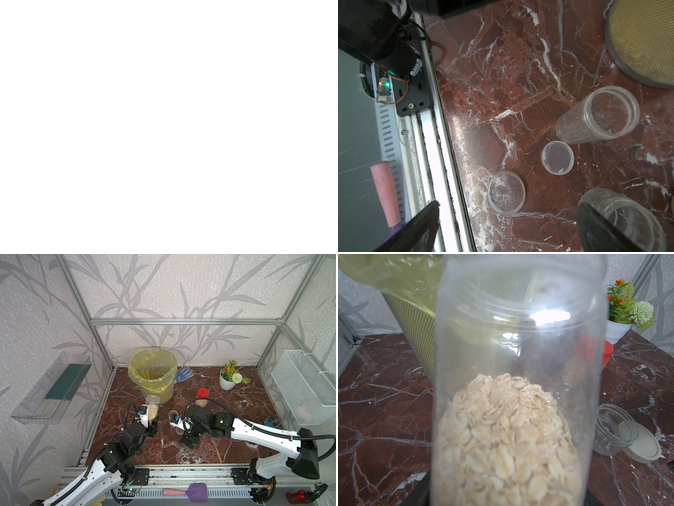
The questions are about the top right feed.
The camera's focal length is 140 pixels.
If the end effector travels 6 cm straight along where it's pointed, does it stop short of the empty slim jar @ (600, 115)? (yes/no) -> Yes.
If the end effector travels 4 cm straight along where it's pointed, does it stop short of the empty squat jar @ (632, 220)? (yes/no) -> Yes.
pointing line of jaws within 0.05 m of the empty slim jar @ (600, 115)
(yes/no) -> No.
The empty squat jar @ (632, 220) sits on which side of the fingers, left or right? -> Right.
